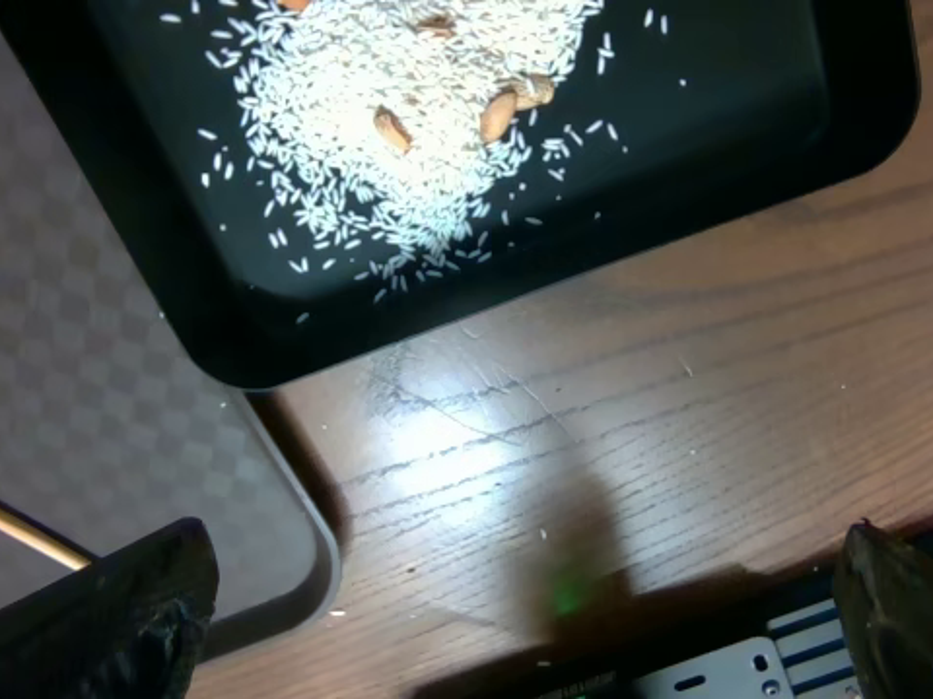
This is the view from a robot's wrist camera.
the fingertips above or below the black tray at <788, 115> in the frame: Below.
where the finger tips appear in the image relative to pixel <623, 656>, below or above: Above.
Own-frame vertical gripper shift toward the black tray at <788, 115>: Up.
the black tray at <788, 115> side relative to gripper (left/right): Right.
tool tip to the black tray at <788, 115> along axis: 0.19 m.
